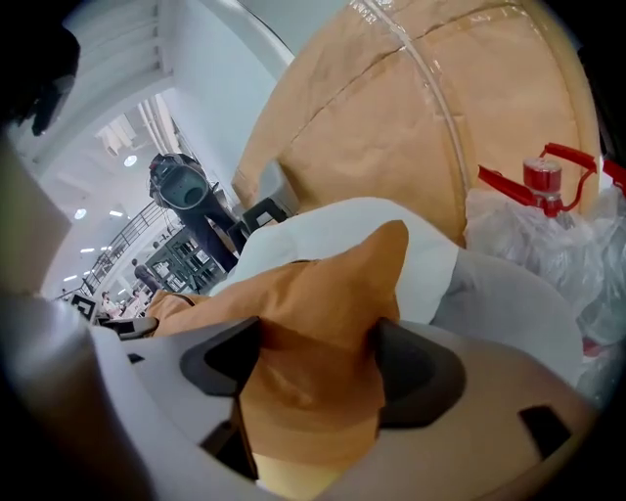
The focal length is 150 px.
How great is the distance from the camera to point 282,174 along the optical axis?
56.8 cm

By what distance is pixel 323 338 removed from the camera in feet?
0.240

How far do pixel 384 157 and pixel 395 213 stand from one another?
1.083 ft

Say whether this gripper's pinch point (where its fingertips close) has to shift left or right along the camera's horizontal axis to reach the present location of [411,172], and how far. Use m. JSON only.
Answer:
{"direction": "right", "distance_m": 0.285}

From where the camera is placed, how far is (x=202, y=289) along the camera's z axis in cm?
153.0

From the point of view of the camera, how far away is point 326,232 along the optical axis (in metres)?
0.217

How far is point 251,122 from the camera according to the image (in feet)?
2.110

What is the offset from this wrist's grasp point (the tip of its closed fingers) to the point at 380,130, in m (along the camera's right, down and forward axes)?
(0.192, -0.378, 0.221)

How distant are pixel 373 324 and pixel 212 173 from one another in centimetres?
251.1

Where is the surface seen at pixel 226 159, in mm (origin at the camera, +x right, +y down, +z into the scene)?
(-832, -833, 1168)

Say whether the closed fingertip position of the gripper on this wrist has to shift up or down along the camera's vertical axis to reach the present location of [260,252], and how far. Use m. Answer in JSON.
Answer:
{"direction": "up", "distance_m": 0.041}

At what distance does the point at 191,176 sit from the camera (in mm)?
843

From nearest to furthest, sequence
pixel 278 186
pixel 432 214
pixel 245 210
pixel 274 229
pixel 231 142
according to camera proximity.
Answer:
pixel 274 229
pixel 432 214
pixel 278 186
pixel 231 142
pixel 245 210

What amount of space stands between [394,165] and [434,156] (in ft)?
0.386

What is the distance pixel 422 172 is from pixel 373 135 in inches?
6.86

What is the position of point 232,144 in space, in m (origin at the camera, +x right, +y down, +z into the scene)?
(-0.626, -0.792, 0.915)

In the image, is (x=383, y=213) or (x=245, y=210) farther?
(x=245, y=210)

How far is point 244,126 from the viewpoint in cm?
70.2

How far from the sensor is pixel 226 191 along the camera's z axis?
169.6 cm

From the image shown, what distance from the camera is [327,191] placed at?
624 millimetres

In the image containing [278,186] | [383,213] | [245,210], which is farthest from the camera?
[245,210]

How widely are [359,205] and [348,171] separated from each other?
0.379 metres

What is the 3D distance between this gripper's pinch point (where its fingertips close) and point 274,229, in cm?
21.0

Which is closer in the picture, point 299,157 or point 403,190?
point 403,190

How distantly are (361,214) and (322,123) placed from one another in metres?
0.441

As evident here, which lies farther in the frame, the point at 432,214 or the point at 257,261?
the point at 432,214

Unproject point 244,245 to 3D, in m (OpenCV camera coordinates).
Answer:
(-0.433, -0.013, 0.866)
